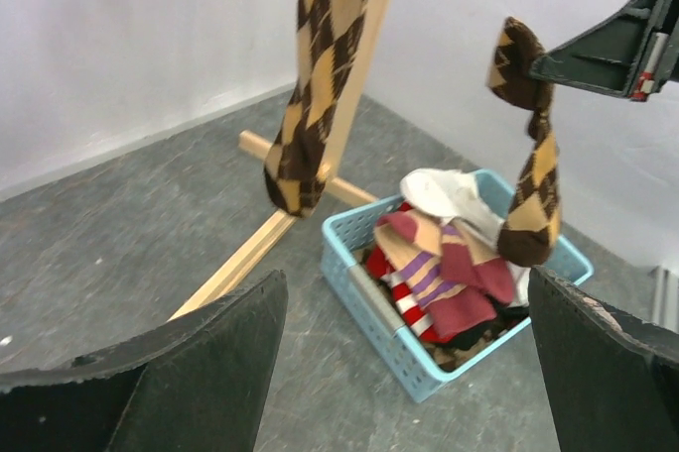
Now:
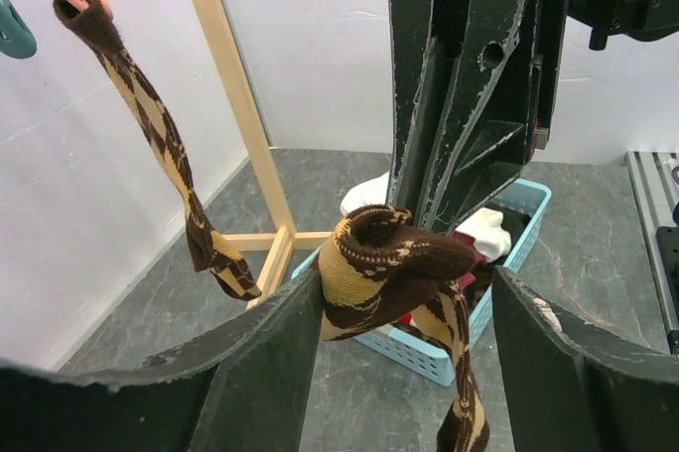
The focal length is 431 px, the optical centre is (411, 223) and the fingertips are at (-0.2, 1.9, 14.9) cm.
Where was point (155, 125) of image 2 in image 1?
[335, 19]
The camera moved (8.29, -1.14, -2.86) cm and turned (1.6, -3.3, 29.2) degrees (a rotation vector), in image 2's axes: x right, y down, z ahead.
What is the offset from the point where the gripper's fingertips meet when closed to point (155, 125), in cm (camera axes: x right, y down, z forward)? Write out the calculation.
Match in image 1: (335, 19)
Lens distortion: small
With the camera's turn undone = (335, 19) rotated by (-1.6, 3.3, -29.2) degrees = (276, 91)
Parallax in x = 276 - 155 = 121 px
Pixels from centre = 276 - 411 = -135 px
Depth = (focal length × move right - pixels from centre × move ahead) / parallax = (431 × 8.29 - (-135) × (-2.86)) / 121 = (3572.99 - 386.1) / 121 = 3186.89 / 121 = 26.3 cm
Right of the camera ≈ -15.9 cm
Down from the camera ≈ -6.1 cm
From the fingertips = (right, down, depth) - fingertips = (-15.9, -6.1, 26.3) - (-0.2, 1.9, 14.9) = (-15.7, -8.0, 11.4) cm
Between the fingers? no
